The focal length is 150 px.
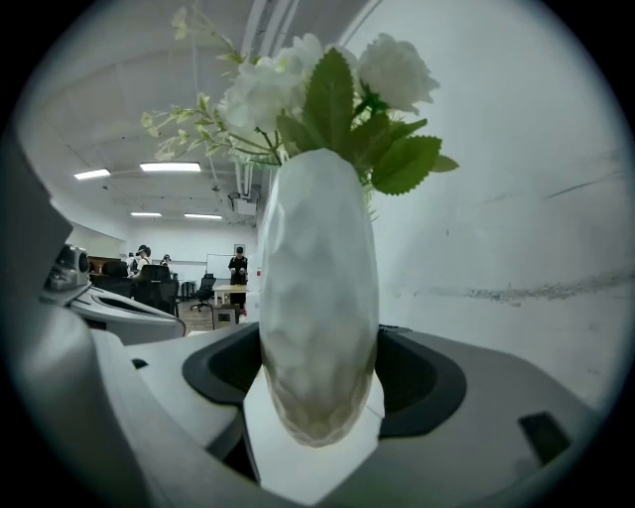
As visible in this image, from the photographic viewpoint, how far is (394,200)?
0.28 meters

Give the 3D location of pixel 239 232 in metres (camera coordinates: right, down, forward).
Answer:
(-3.531, -0.870, 6.230)

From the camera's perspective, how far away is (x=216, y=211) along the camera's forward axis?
5.38 m

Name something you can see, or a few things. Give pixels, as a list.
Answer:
- white dimpled vase (317, 317)

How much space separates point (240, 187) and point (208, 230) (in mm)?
4103

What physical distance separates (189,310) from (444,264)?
6448 mm

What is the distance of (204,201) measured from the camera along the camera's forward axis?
15.395 ft

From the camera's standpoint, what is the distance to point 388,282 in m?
0.29

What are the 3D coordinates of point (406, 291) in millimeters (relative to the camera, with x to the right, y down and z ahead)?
(165, 74, 255)

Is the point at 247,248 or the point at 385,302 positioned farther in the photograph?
the point at 247,248

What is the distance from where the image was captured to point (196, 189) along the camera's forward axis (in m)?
3.87

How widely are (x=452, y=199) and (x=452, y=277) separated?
0.12 meters

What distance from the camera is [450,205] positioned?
0.607 ft

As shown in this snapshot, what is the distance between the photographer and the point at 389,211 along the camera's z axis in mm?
298

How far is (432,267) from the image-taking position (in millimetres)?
214

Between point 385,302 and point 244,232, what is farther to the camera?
point 244,232

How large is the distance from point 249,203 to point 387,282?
4500 millimetres
